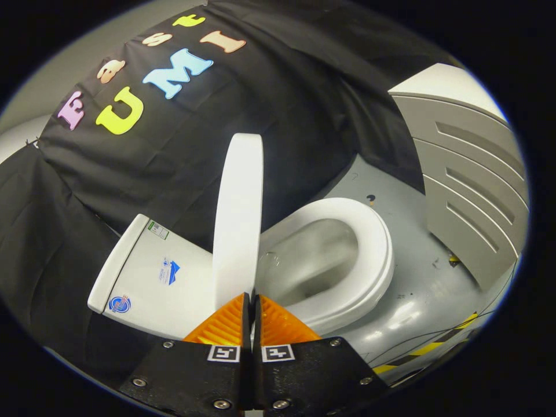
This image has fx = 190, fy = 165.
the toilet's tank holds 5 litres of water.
Input: At what distance from the camera does the spot at pixel (195,222) appear? Use mm.
Output: about 1066 millimetres
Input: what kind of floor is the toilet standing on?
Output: a smooth, shiny grey floor
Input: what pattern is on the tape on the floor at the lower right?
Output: yellow and black stripes
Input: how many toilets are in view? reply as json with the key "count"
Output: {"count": 1}
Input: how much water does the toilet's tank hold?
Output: it holds 5 litres of water.
